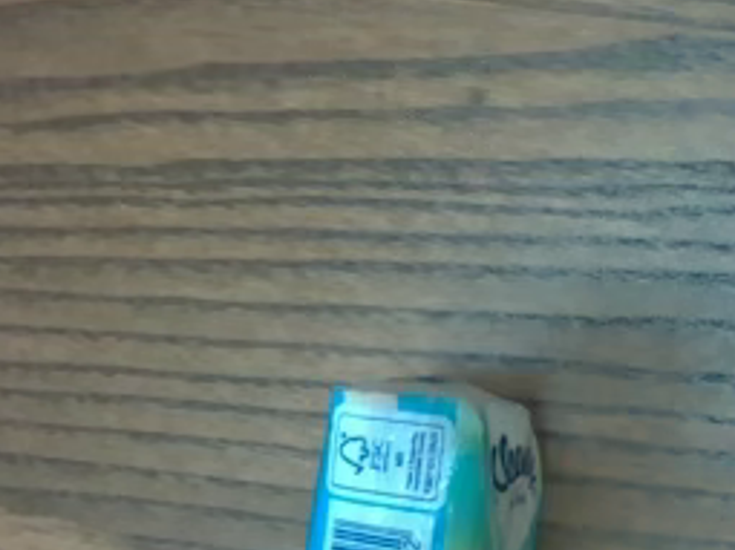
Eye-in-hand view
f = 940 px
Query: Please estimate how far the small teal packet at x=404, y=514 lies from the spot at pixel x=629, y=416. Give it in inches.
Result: About 2.5 in, straight-line.
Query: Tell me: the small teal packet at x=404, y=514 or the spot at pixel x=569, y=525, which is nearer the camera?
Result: The small teal packet at x=404, y=514 is nearer.
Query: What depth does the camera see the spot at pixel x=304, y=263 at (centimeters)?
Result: About 19.5 cm.
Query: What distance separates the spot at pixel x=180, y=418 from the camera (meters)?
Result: Maybe 0.196 m.
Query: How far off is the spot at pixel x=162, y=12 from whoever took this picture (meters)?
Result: Roughly 0.212 m.
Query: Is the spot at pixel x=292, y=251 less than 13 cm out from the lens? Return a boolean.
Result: false
